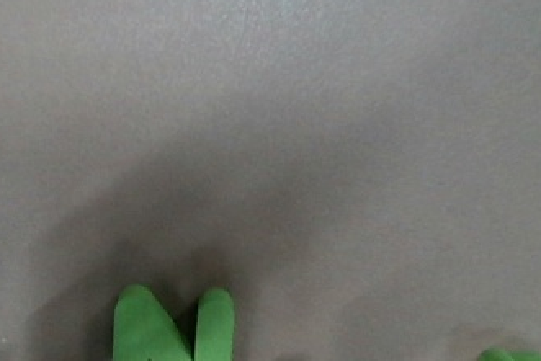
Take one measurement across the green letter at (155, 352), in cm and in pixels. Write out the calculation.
True span ~ 2.9 cm
Edge pixels: (112, 351), (230, 356)
Apparent span = sqrt((230 - 112)**2 + (356 - 351)**2) = 118 px
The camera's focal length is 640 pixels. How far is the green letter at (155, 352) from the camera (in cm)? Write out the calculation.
Distance = focal length * true span / apparent span = 640 * 2.9 / 118 = 15.7 cm
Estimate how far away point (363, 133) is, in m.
0.16
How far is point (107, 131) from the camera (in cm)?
15.6
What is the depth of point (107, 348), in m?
0.16
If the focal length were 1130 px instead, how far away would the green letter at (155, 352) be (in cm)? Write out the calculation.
Distance = focal length * true span / apparent span = 1130 * 2.9 / 118 = 27.8 cm
